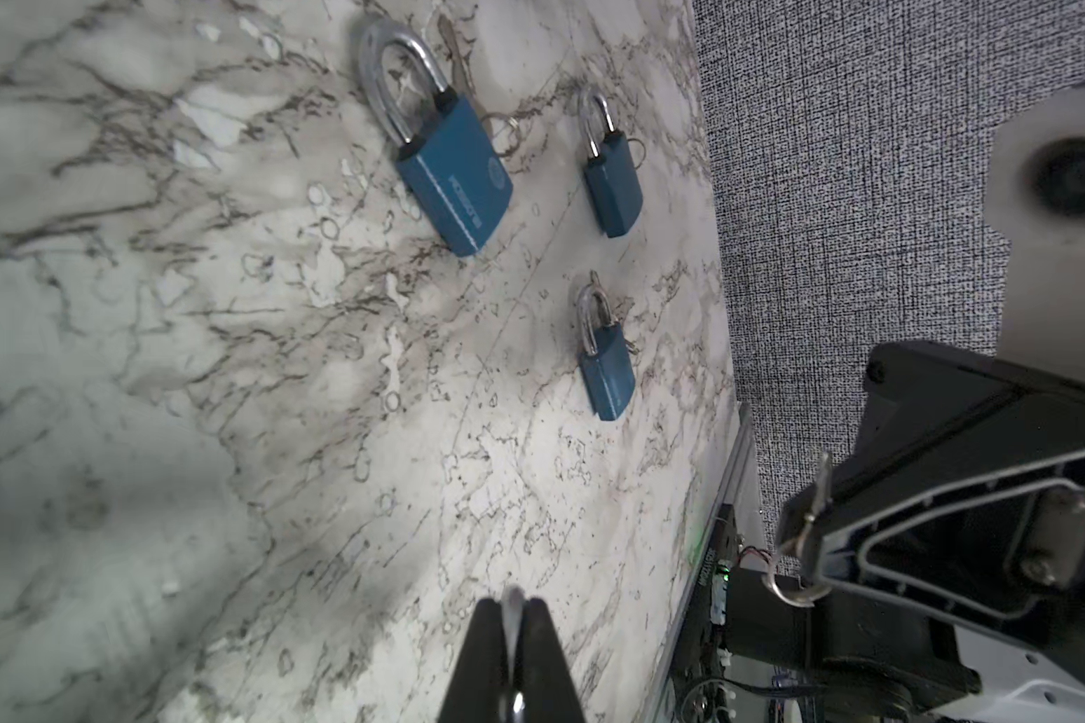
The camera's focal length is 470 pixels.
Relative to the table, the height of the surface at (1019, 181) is 15 cm.
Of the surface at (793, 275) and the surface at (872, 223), the surface at (872, 223) is higher.
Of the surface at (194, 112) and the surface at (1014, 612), the surface at (1014, 612) is higher.
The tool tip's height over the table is 5 cm.
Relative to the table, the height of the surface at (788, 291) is 6 cm.
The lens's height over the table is 11 cm.
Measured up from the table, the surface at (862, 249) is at 13 cm.
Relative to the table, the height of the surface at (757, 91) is 4 cm.
